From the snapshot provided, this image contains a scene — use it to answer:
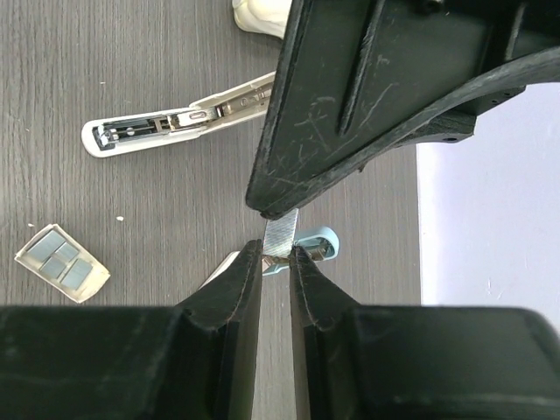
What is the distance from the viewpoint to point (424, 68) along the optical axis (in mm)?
103

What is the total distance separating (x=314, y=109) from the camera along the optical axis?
0.105m

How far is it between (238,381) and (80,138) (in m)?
0.268

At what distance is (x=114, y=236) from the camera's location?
0.285m

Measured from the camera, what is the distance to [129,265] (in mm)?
292

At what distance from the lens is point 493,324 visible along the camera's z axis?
1.30 inches

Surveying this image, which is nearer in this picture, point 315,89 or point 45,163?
point 315,89

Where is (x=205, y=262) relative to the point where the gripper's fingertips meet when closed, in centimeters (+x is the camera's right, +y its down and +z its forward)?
(-7.2, 3.5, 18.9)

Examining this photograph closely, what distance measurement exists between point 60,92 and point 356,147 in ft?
0.857

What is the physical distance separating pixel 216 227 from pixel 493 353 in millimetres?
329

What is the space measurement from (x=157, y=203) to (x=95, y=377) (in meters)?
0.297

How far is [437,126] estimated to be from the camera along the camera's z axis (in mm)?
175

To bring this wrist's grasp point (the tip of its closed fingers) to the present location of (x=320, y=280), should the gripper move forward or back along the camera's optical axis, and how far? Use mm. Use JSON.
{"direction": "back", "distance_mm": 50}

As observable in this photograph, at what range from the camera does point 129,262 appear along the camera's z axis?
0.292 metres

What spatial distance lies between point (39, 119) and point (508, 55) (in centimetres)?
29.3

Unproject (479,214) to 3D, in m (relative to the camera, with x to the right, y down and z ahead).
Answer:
(0.338, 0.009, 0.579)

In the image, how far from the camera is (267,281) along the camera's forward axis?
0.388 m

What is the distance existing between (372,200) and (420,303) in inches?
8.94

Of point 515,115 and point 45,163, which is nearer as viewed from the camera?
point 45,163

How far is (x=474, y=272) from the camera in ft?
1.913

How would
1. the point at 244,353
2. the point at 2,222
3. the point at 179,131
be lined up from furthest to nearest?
the point at 179,131
the point at 2,222
the point at 244,353

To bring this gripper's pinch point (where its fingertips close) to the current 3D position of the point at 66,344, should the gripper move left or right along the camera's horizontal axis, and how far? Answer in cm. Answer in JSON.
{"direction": "left", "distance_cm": 1.7}

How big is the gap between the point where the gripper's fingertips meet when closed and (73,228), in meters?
0.197

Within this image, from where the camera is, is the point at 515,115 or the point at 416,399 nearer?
the point at 416,399

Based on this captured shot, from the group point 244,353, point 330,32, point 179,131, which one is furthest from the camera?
point 179,131

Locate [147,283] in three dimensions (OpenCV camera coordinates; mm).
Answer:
(-118, 65, 301)

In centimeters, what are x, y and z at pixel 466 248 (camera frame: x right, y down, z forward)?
(32.3, 6.9, 59.3)
